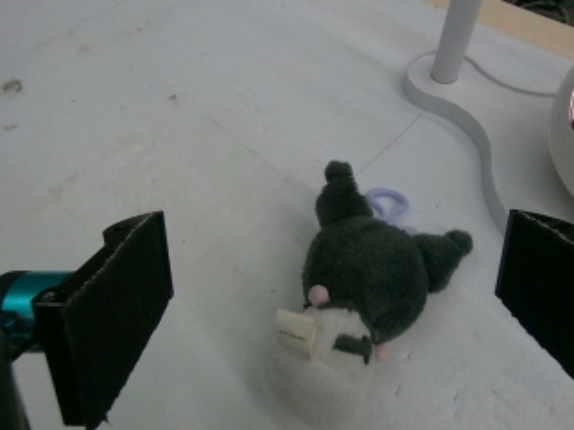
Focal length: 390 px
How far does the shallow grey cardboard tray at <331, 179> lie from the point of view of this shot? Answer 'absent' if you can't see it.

absent

Could you work out the distance between pixel <499, 176> and pixel <178, 230>?

0.208 metres

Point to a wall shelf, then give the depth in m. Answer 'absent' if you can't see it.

absent

At which pixel can you see the plush toy, and how far away, in m? Answer 'absent' if you can't see it.

<366, 276>, 0.173 metres

When you look at this picture and think about how far things are from the camera, which would you say is nearer, pixel <43, 389> or pixel <339, 31>?

pixel <43, 389>

